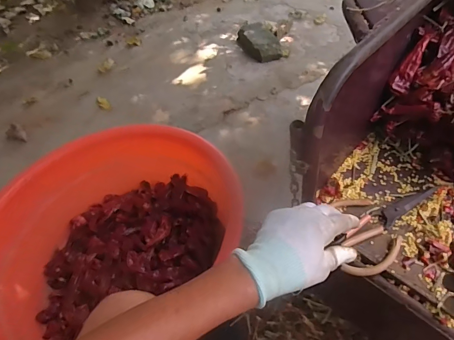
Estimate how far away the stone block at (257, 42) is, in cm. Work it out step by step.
Edge pixels: (243, 25), (277, 60)
Actual span ≈ 20.2 cm
Span in pixels = √((277 - 243)² + (60 - 25)²) = 49 px
Focal length ≈ 350 px
Distance from the camera = focal length × actual span / span in pixels = 350 × 20.2 / 49 = 144.3 cm
